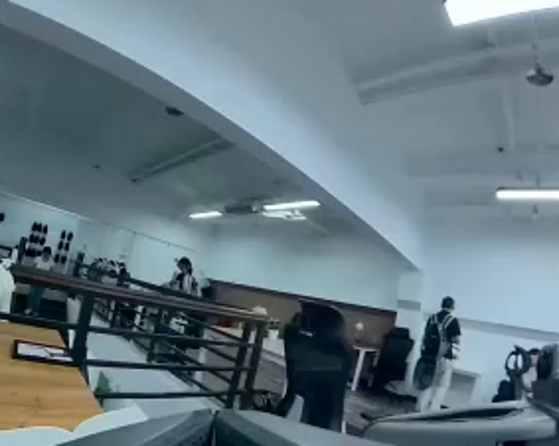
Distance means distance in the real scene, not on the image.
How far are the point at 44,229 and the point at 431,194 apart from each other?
23.008 feet

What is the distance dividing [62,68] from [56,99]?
2.743ft

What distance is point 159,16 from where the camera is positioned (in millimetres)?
1561

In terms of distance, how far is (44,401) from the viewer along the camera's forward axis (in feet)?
1.472

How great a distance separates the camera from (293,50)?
2.569 m

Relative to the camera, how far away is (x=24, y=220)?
4528 millimetres

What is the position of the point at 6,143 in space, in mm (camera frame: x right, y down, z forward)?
(-4829, -1697, 4055)

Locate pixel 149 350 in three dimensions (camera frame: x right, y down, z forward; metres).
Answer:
(-1.461, 1.455, 2.978)

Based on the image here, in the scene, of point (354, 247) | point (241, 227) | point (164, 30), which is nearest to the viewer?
point (164, 30)

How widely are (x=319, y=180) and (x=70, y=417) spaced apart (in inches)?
96.25

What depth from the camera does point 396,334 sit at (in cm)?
472.3

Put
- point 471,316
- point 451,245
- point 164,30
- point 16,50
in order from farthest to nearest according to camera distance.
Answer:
1. point 451,245
2. point 471,316
3. point 16,50
4. point 164,30

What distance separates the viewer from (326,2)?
94.49 inches

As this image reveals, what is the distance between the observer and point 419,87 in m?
2.967

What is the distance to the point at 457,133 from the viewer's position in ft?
11.623

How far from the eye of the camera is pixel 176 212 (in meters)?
5.800

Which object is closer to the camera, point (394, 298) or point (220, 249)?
point (394, 298)

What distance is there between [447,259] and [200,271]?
443.0cm

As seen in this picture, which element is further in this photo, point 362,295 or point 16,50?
point 362,295

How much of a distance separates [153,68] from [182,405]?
93.11 inches

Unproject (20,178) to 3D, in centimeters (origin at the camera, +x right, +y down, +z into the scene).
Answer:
(-466.0, -101.1, 425.2)

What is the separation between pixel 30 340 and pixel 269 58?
2.455 m
